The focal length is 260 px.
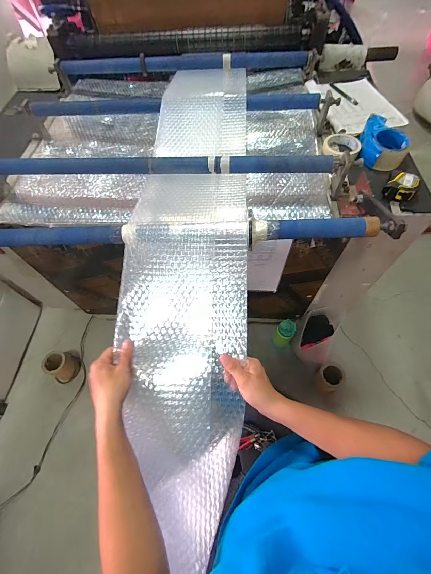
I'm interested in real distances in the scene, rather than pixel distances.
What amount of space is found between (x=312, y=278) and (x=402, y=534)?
692mm

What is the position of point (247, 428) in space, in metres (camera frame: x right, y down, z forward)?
(0.062, 0.274, 0.509)

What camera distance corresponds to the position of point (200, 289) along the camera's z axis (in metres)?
0.473

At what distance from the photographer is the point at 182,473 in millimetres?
477

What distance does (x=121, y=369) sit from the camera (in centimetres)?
41.9

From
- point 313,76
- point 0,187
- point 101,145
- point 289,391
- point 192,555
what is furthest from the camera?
point 289,391

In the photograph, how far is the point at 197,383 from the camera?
0.437m

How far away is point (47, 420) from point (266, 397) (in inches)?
50.43

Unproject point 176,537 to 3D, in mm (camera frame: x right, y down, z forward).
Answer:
(-64, 414, 434)

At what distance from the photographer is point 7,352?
117.5 cm

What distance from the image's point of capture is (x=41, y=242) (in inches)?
21.33

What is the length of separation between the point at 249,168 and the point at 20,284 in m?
1.191

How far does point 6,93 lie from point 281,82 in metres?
1.060

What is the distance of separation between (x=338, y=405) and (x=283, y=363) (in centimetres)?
26.8

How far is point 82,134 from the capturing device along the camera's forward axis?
0.815 m

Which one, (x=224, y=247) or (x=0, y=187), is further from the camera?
(x=0, y=187)

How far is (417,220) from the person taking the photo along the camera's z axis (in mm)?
630

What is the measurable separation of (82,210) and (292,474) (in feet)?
2.276

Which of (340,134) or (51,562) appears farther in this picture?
(51,562)

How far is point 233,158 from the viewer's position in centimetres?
57.9

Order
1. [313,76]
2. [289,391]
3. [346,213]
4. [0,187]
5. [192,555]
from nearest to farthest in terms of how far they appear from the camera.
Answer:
[192,555] < [346,213] < [0,187] < [313,76] < [289,391]

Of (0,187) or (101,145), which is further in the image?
(101,145)

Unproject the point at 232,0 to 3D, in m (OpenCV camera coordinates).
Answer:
(0.062, -1.040, 0.952)
